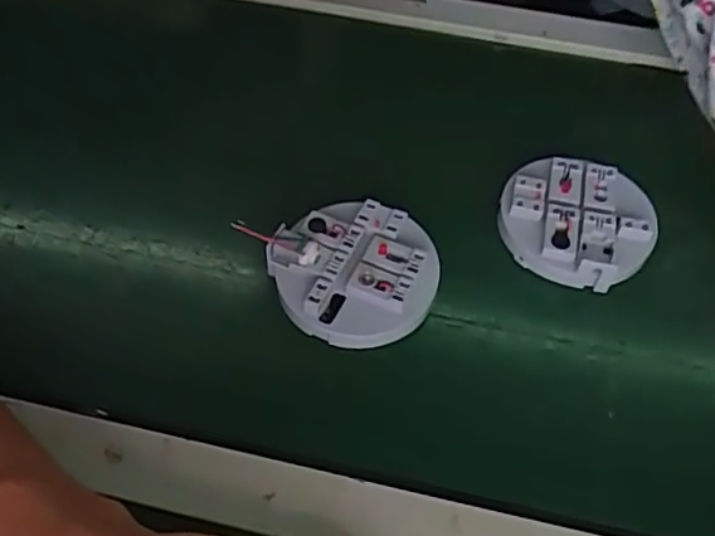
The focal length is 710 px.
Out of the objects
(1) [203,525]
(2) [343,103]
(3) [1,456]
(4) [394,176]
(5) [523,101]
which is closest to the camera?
(3) [1,456]

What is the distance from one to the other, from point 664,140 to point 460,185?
24.8 centimetres

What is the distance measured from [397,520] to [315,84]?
488mm

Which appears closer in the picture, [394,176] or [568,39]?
[568,39]

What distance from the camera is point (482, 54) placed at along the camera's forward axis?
63.4cm

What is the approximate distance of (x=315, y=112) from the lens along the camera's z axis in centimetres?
77.9

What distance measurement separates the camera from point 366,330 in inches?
16.88

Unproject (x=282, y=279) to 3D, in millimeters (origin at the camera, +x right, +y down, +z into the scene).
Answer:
(-48, 8, 455)

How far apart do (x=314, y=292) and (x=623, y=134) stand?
0.345m

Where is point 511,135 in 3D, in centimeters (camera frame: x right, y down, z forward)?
(15.8, -13.6, 72.9)

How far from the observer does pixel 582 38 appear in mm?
625

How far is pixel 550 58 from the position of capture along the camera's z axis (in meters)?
0.625

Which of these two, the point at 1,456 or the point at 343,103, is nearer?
the point at 1,456

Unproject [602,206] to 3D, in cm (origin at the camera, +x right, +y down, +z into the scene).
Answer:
(16.7, -4.2, 48.8)

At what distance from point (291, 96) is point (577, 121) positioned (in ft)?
0.948

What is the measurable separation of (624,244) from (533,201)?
0.067 meters

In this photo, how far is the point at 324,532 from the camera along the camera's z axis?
1.204ft

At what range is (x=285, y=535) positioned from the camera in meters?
0.367

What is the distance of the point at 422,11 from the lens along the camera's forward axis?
0.629 meters

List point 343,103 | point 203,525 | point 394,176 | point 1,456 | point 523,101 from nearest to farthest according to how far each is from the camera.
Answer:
point 1,456 → point 203,525 → point 523,101 → point 343,103 → point 394,176

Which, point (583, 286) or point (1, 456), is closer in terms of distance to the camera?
point (1, 456)

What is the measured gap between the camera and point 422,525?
1.204 feet

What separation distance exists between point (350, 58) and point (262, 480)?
438 millimetres
